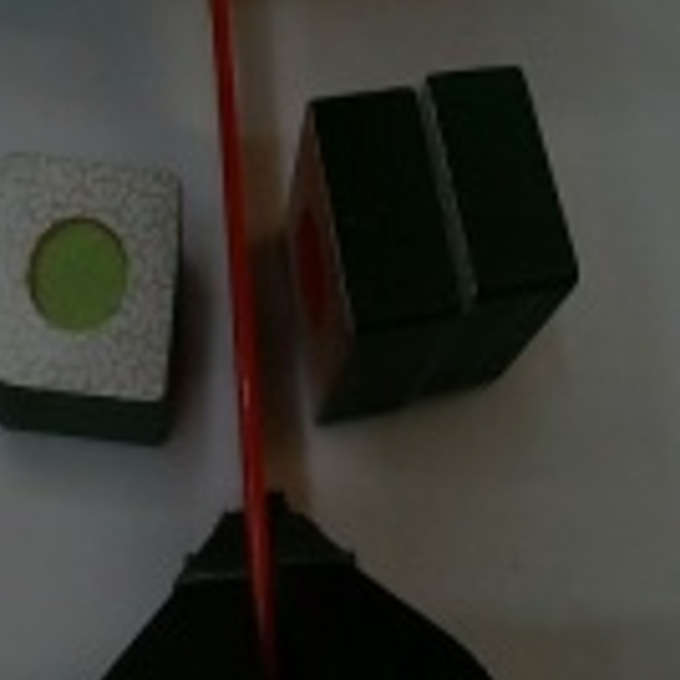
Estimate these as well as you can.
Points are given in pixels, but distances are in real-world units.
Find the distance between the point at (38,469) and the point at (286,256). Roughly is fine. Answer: It comes to 5 centimeters.
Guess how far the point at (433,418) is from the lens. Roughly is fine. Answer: I'd say 15 centimeters.
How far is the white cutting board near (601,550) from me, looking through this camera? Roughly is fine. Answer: Depth: 15 centimeters.
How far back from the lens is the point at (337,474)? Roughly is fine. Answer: 14 centimeters.
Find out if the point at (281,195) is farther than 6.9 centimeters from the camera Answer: yes
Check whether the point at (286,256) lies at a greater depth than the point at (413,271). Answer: yes
